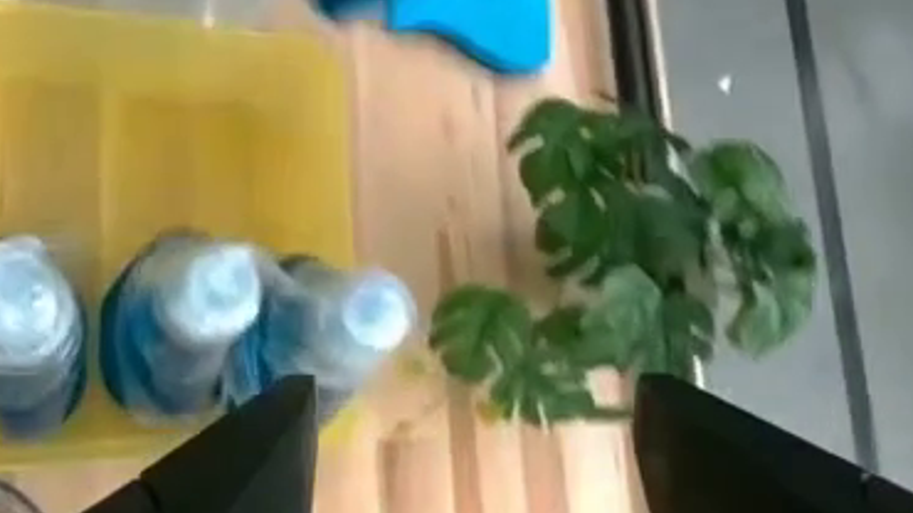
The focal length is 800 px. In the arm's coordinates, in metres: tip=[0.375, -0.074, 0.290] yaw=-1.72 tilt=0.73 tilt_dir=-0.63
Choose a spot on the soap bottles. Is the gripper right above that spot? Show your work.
Soap bottles: at (176, 326)
Where the gripper would land: (193, 465)
Error right in the image ≈ -0.029 m
Error up in the image ≈ 0.033 m
Image right, in the arm's axes = (cos(yaw), sin(yaw)) = (cos(-1.72), sin(-1.72)) = (-0.149, -0.989)
Image up, in the arm's axes = (-sin(yaw), cos(yaw)) = (0.989, -0.149)
Move = error right * image right + error up * image up = -0.029 * (-0.149, -0.989) + 0.033 * (0.989, -0.149) = (0.037, 0.024) m
Target = tip + move = (0.375, -0.074) + (0.037, 0.024) = (0.412, -0.050) m
Distance to move = sqrt(0.037^2 + 0.024^2) = 0.044 m
Lined up (within 0.02 m)? 0.044 >= 0.02, so no
